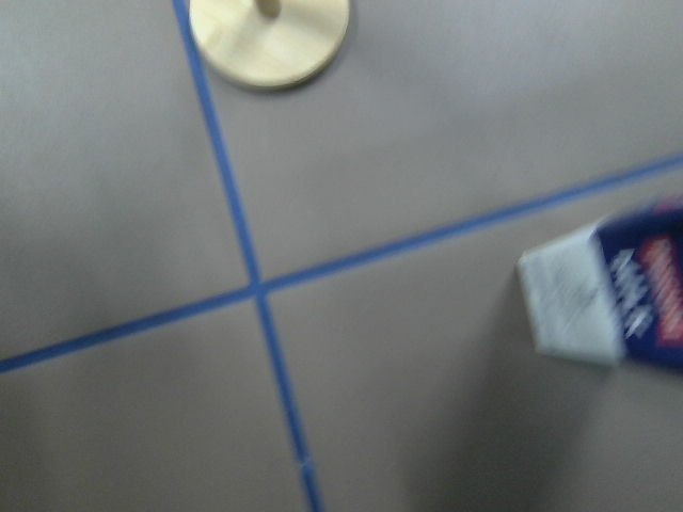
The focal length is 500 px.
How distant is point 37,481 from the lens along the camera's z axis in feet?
1.221

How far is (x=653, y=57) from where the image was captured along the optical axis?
0.439 m

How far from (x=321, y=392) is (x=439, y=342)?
0.333 ft

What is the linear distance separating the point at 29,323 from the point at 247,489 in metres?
0.212

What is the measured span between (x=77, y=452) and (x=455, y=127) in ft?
1.303

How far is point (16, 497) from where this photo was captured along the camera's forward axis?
370 millimetres

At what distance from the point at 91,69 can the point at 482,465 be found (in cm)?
45.2

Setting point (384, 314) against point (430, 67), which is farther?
point (430, 67)

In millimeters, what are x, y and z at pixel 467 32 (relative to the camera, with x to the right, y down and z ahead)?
(110, -198, 433)

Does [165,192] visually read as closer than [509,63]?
Yes

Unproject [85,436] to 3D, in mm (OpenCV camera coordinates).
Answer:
(-195, 136, 378)

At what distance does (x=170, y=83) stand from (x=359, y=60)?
160mm

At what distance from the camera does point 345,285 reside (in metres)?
0.402

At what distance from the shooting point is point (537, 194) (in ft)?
1.374

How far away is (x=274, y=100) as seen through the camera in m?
0.416

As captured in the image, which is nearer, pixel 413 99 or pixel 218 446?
pixel 218 446

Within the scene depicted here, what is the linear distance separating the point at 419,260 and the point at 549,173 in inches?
5.31

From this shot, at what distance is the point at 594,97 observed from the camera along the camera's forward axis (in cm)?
43.2

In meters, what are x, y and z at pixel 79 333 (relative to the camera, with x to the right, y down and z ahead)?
(-0.205, 0.058, 0.387)

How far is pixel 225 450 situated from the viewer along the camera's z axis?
0.382m

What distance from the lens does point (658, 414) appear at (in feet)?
1.319
